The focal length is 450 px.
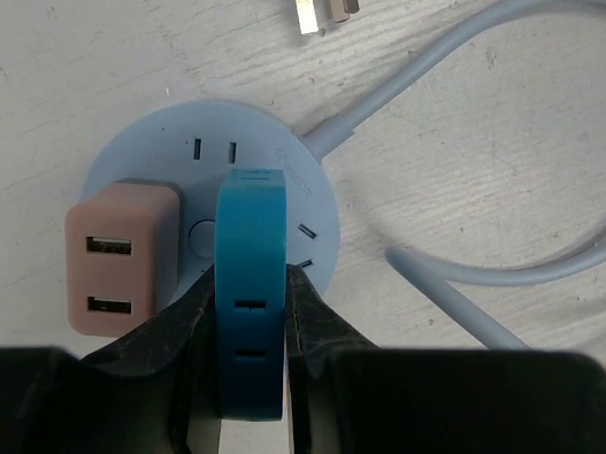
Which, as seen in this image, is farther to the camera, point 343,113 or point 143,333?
point 343,113

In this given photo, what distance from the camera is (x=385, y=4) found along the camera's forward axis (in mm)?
179

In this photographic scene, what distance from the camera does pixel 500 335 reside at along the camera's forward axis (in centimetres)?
21.6

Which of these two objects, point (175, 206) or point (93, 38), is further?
point (93, 38)

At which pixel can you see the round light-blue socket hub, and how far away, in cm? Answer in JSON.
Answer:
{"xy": [247, 139], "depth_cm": 16.1}

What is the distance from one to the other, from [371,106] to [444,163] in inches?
1.59

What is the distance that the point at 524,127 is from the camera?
19.6 centimetres

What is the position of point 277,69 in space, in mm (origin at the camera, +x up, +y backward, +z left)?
(64, -183, 10)

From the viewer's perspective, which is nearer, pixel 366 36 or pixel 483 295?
pixel 366 36

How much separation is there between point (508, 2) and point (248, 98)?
110mm

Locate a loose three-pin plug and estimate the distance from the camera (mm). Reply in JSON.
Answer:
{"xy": [307, 2], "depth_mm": 160}

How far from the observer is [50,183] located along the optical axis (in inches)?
7.37

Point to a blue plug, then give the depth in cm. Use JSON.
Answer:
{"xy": [252, 290], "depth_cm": 10.2}

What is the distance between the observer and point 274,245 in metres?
0.103

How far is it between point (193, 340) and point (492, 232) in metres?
0.163

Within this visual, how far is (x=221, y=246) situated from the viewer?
0.332ft

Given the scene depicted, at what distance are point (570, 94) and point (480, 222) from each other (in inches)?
2.51

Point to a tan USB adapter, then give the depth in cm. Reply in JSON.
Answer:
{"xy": [122, 258], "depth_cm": 12.2}

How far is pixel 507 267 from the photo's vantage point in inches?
8.35

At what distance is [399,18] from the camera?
0.181 metres

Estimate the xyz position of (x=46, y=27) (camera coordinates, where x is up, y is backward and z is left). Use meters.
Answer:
(0.080, -0.172, 0.102)
